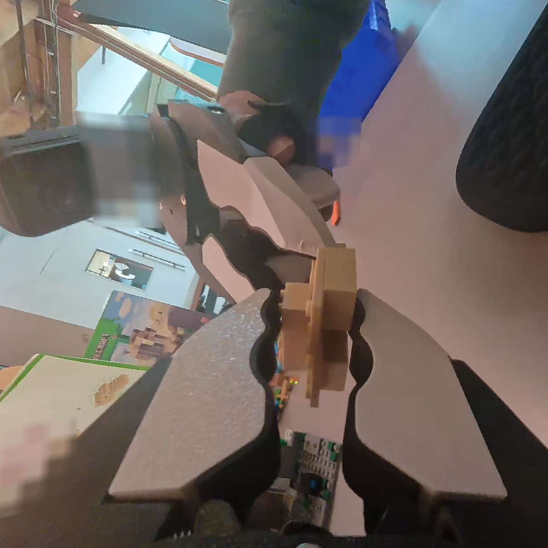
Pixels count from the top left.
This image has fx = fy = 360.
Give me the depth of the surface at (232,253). The camera is 19.9 centimetres from the surface at (232,253).
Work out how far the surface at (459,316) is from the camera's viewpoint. Approximately 23.0 centimetres.
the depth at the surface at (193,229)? Close to 22.3 centimetres.
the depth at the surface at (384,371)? Looks like 8.4 centimetres.
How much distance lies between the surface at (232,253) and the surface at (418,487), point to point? I get 15.7 centimetres.
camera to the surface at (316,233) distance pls Close to 14.4 centimetres.
